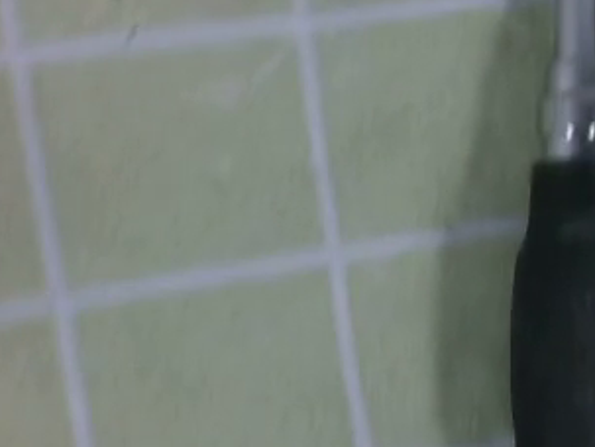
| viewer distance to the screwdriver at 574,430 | 8.2 in |
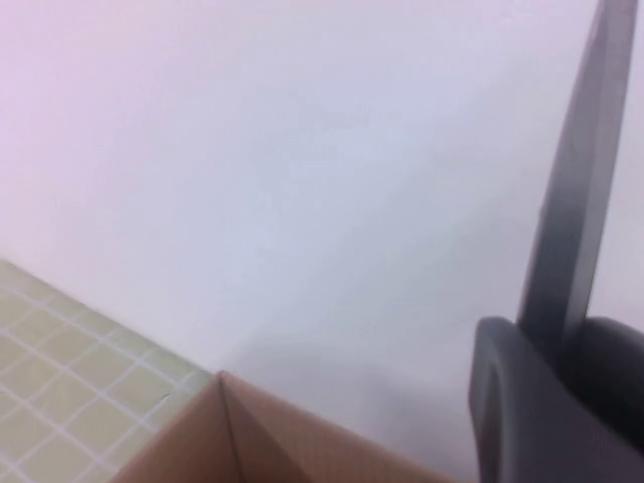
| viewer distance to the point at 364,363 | 17.0 in |
